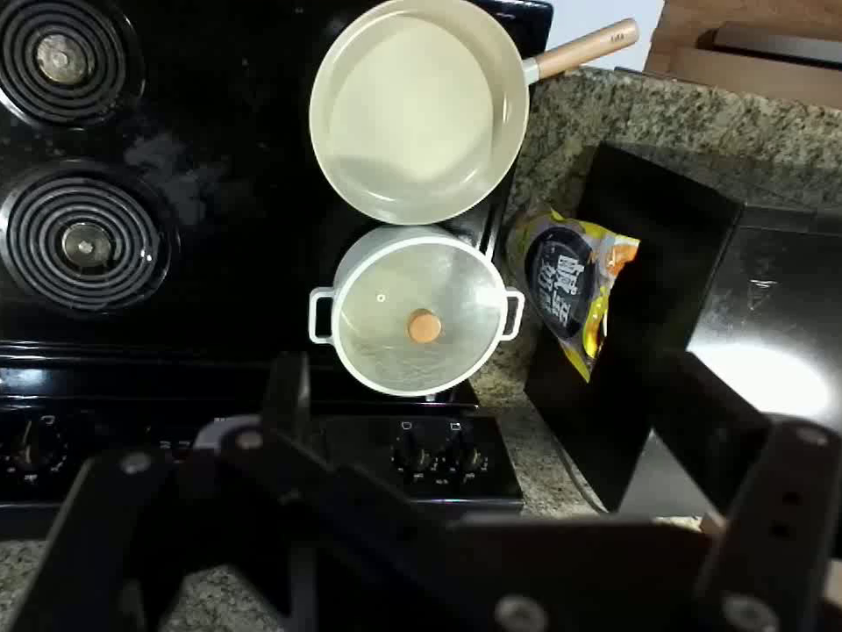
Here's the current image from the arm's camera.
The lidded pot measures 24 cm across.
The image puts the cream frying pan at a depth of 85 cm.
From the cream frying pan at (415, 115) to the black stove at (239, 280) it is 34 cm.
